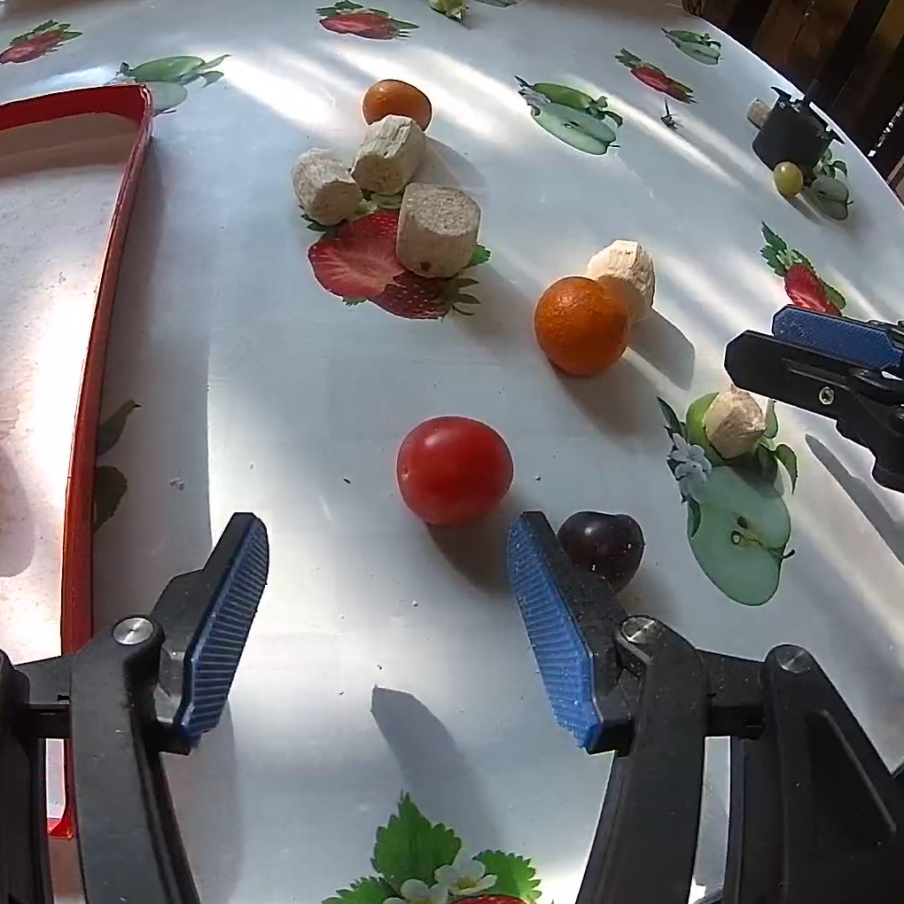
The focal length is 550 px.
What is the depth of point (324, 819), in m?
0.111
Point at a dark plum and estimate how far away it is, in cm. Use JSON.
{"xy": [603, 549], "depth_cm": 14.1}
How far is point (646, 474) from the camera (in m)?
0.180
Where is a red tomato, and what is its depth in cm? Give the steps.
Location: (455, 469)
Opposite edges: (395, 471), (513, 471)
Apparent size = 513 - 395 = 118 px
Actual size ≈ 3.3 cm
Depth = focal length · actual size / apparent size = 550 · 3.3 / 118 = 15.4 cm
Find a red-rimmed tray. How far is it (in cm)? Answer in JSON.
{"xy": [33, 275], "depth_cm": 18.7}
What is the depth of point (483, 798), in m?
0.118
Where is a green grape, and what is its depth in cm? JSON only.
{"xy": [787, 179], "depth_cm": 31.3}
